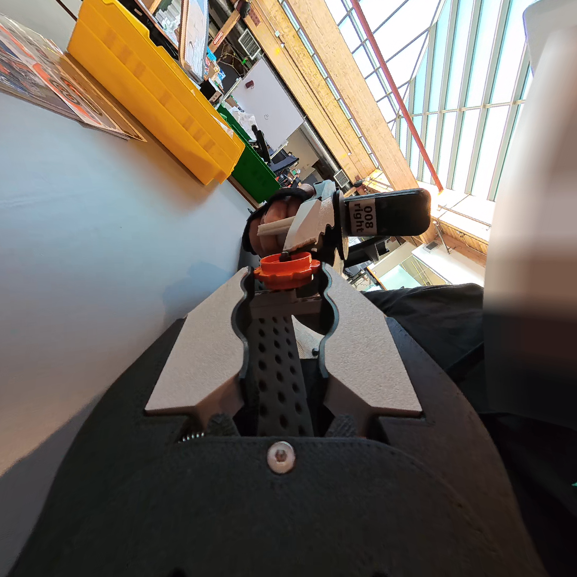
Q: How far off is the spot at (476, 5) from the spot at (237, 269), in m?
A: Close to 6.773 meters.
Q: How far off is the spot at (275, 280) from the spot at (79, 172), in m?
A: Close to 0.229 meters.
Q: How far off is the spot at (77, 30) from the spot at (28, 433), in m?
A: Close to 0.555 meters.
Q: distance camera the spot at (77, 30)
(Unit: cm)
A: Roughly 36.0 centimeters from the viewpoint.
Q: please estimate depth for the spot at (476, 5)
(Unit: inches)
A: It's about 159.0 inches away.
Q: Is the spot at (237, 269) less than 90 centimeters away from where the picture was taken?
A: yes
